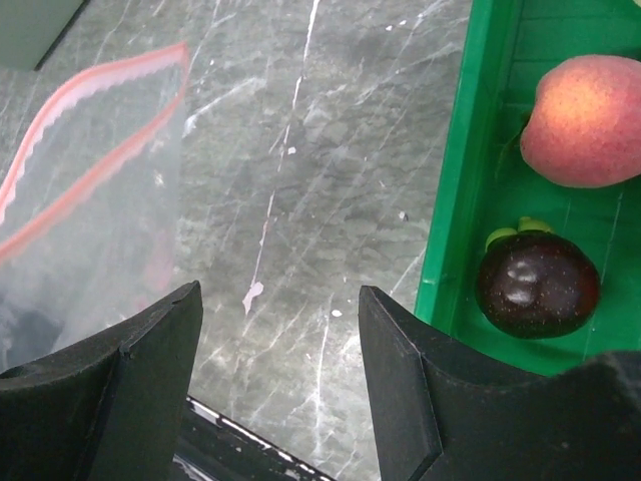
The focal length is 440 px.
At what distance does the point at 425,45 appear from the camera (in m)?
0.33

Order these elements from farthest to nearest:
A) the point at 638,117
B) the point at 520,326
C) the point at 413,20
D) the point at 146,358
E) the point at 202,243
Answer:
the point at 202,243 → the point at 413,20 → the point at 520,326 → the point at 638,117 → the point at 146,358

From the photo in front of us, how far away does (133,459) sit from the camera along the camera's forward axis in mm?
86

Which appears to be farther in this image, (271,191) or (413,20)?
(271,191)

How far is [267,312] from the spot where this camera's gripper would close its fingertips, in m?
0.24

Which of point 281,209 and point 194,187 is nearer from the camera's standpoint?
point 281,209

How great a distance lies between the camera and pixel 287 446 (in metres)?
0.38

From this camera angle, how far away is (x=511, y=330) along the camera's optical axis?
25.9 cm

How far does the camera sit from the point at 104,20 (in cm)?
47.7

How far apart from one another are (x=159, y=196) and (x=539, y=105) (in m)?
0.35

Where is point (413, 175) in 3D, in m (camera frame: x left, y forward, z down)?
(-0.069, 0.329, -0.048)

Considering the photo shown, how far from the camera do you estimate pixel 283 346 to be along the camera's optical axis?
1.242ft

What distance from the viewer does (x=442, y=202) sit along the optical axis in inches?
10.20

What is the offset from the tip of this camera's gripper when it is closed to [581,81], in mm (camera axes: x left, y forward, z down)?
(-145, 75, -98)

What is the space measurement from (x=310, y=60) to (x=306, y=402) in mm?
289

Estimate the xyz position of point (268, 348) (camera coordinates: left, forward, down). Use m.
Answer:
(0.047, 0.385, 0.096)

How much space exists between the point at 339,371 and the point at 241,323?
0.333ft

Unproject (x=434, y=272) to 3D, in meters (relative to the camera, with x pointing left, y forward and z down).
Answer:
(-0.067, 0.261, 0.019)

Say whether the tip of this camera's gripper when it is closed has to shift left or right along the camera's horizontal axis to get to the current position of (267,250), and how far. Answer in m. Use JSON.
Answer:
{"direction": "left", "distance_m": 0.033}

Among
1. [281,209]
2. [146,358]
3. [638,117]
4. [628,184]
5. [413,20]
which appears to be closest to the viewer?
[146,358]

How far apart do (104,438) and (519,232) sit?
0.25 meters

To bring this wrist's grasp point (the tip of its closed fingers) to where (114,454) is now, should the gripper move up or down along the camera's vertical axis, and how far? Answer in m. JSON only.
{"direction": "down", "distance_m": 0.021}

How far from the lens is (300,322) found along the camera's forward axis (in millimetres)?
371

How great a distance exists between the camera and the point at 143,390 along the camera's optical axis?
9.1 cm

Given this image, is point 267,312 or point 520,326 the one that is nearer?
point 520,326

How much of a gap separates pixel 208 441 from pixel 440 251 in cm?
30.2

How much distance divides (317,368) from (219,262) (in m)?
0.13
